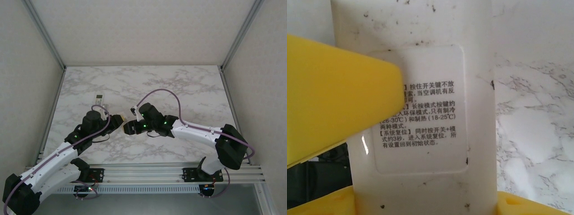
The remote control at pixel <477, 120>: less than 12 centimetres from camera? Yep.
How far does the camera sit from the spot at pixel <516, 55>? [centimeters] 23.3
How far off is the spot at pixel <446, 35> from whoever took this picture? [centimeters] 7.0
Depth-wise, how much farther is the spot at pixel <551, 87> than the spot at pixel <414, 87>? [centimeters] 13.5
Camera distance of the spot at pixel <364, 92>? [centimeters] 6.1
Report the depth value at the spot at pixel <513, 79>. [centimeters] 23.0
